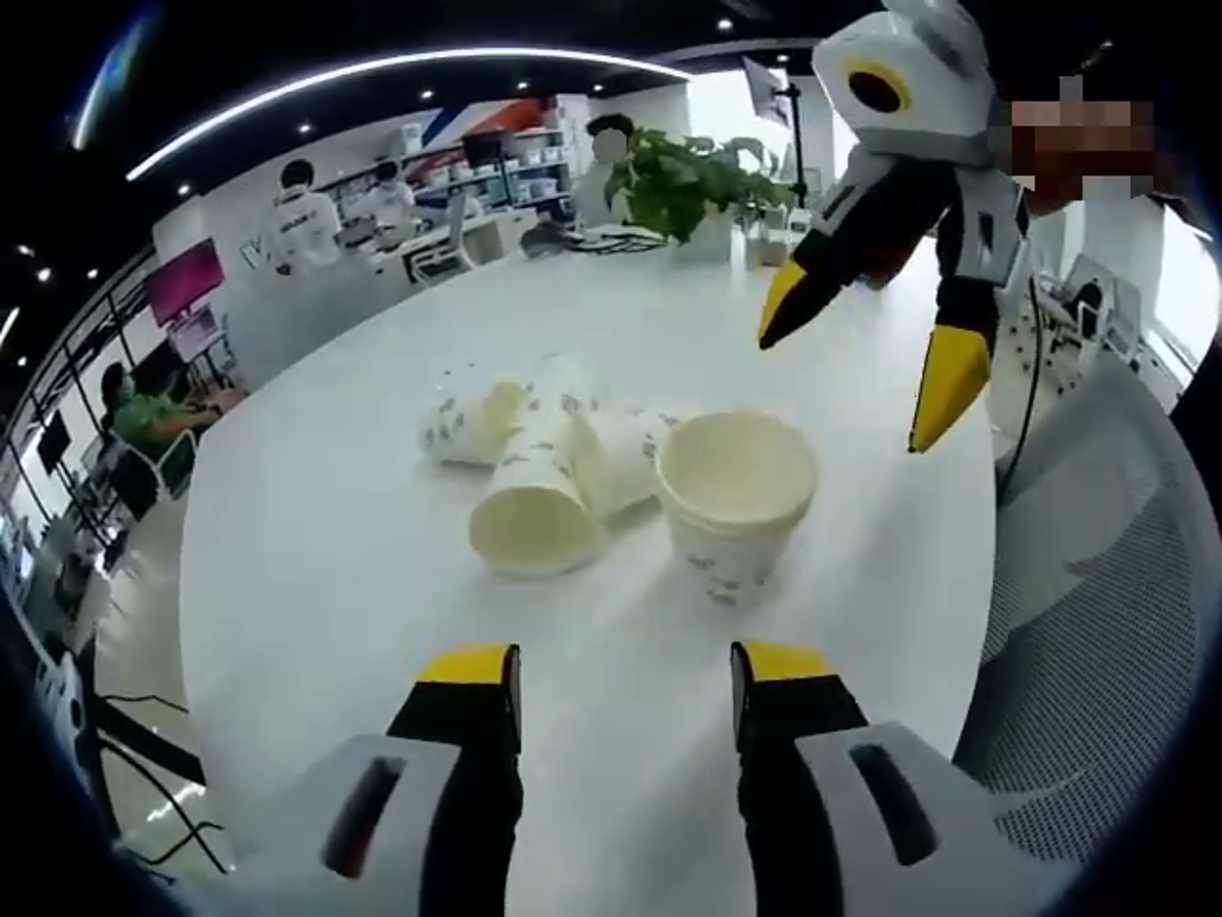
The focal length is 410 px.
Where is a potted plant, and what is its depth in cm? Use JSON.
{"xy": [684, 190], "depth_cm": 64.4}
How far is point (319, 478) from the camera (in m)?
0.360
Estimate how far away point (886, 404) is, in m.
0.344
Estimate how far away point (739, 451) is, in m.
0.197
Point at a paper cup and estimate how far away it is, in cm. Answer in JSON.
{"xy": [464, 430], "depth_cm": 29.5}
